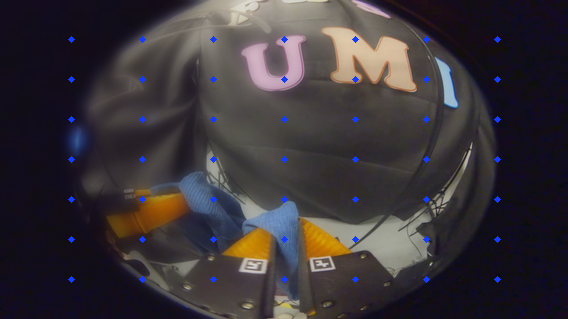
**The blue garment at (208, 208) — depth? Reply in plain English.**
It's 4.8 in away.

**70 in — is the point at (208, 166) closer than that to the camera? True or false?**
True

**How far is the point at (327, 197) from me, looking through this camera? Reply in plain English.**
That's 32.2 in.

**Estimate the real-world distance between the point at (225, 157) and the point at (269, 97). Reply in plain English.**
They're about 21.1 in apart.

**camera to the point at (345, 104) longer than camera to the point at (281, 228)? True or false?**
True

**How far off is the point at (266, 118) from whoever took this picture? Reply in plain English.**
Roughly 24.7 in from the viewpoint.

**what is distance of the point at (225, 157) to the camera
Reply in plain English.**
I'd estimate 34.5 in.

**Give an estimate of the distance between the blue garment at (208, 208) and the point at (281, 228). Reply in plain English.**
Roughly 3.0 in.

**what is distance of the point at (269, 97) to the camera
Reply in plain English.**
The point at (269, 97) sits about 22.2 in away.

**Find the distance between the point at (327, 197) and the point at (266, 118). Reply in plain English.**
Around 24.5 in.

